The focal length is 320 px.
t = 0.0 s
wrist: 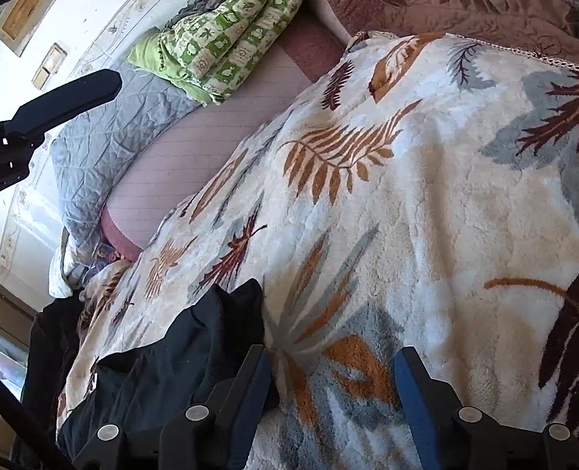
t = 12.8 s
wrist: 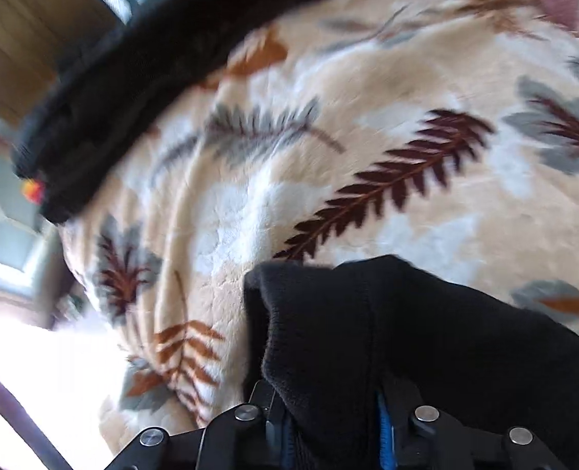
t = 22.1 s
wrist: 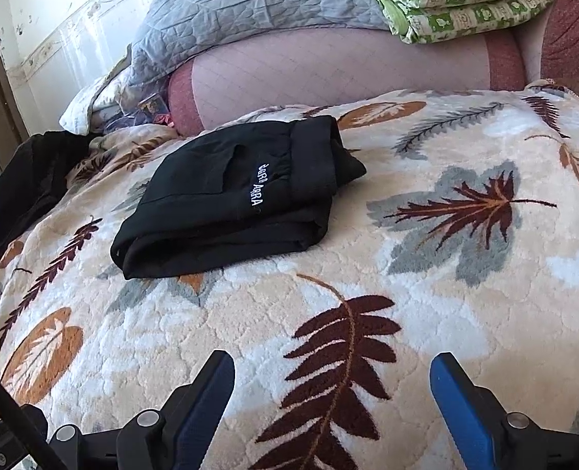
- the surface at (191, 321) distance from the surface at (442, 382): 16.1 centimetres
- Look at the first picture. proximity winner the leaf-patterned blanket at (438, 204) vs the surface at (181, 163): the leaf-patterned blanket at (438, 204)
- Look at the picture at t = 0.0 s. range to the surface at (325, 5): 56.4 centimetres
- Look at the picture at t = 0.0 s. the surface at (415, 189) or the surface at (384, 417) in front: the surface at (384, 417)
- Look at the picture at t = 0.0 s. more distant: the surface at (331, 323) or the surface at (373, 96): the surface at (373, 96)
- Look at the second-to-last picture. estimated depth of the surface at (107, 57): 33.3 centimetres
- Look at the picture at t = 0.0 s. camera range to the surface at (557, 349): 8.4 centimetres
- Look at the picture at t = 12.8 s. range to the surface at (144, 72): 37.1 centimetres
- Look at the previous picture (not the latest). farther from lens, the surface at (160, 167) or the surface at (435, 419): the surface at (160, 167)
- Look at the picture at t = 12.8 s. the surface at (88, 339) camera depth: 72.9 centimetres
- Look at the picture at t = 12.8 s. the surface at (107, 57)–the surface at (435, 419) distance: 50.2 centimetres
